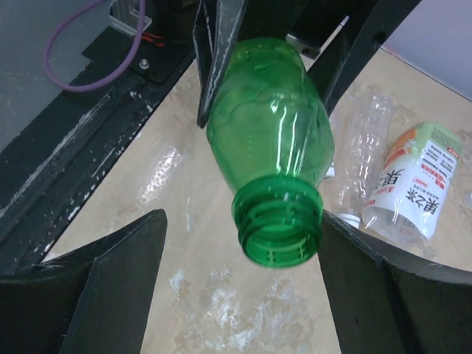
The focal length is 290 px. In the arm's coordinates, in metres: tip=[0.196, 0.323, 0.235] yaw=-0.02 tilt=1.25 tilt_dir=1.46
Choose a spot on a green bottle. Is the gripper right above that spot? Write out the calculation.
Green bottle: at (269, 136)
Going straight down, the gripper lands at: (239, 216)
Offset right in the picture ≈ -0.001 m
Offset up in the picture ≈ 0.018 m
Picture right, in the arm's axes = (cos(yaw), sin(yaw)) = (cos(-0.02), sin(-0.02)) = (1.000, -0.020)
Picture up, in the arm's axes = (-sin(yaw), cos(yaw)) = (0.020, 1.000)
Move = offset right × picture right + offset up × picture up = -0.001 × (1.000, -0.020) + 0.018 × (0.020, 1.000) = (-0.001, 0.018) m
Goal = tip + move = (0.196, 0.323) + (-0.001, 0.018) = (0.195, 0.341) m
Distance to move = √((-0.001)² + 0.018²) = 0.018 m
Lined up (within 0.02 m)? 0.018 < 0.02, so yes
